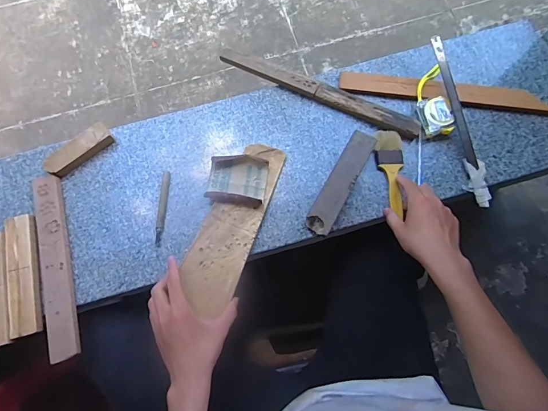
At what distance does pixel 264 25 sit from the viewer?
169.6cm

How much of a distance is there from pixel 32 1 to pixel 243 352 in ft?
6.31

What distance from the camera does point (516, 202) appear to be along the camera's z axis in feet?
4.17

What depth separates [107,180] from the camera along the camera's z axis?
648mm

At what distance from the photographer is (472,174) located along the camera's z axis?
0.63 metres

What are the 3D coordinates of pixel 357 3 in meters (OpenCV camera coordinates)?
(0.416, -1.011, 1.737)

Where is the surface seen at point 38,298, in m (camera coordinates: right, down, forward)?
(-0.381, 0.149, 0.591)

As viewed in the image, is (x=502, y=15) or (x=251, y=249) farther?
(x=502, y=15)

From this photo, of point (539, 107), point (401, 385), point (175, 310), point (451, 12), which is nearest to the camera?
point (175, 310)

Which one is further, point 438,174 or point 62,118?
point 62,118

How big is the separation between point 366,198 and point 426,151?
0.15m

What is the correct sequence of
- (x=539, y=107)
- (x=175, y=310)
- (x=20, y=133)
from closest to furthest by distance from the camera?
(x=175, y=310) → (x=539, y=107) → (x=20, y=133)

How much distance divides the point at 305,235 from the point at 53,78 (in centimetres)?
160.3

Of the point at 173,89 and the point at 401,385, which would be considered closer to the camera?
the point at 401,385

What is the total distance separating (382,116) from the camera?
651 millimetres

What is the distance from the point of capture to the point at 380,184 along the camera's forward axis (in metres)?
0.64

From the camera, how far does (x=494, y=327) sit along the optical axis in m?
0.48

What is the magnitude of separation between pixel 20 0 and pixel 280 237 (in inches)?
77.78

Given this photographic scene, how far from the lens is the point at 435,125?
633 millimetres

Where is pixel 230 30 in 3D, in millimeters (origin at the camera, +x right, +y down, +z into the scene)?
(-210, -851, 1687)

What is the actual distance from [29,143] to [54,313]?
129.2 cm

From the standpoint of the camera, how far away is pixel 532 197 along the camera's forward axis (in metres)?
1.28

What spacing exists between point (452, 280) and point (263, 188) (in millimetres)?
313
